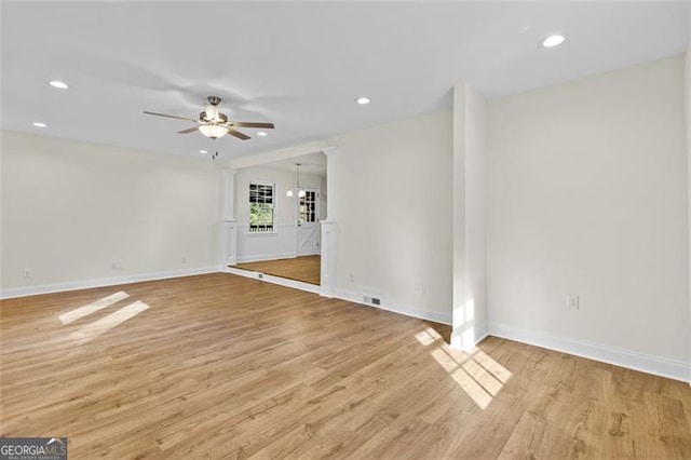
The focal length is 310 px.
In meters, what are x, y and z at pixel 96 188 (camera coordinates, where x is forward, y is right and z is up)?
(5.59, -4.49, 0.75)

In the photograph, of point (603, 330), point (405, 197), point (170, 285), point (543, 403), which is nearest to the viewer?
point (543, 403)

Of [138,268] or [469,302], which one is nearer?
[469,302]

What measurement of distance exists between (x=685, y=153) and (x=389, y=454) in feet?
10.2

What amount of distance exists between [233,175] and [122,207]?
232 centimetres

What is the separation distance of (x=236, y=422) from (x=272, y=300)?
2977 millimetres

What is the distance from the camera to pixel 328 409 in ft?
6.75

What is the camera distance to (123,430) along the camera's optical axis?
6.01ft

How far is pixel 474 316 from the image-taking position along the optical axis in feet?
10.4

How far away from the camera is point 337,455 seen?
1.65 m

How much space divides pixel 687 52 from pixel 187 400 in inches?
177

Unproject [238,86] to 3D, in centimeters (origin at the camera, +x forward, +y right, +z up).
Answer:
(314, -109, 145)

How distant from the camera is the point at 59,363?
105 inches

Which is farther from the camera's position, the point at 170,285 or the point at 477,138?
the point at 170,285

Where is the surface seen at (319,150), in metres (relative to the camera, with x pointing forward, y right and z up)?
(5.34, -0.46, 1.37)

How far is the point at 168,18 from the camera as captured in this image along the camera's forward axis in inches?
82.6

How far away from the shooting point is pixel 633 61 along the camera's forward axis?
8.45 feet

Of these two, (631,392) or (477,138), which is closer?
(631,392)

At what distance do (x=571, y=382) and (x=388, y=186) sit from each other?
114 inches

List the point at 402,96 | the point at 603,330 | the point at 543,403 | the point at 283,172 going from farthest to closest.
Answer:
the point at 283,172 > the point at 402,96 > the point at 603,330 > the point at 543,403

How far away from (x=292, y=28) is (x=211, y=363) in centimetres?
278

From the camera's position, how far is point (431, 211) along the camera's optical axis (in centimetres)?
391

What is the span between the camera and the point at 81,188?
544 cm
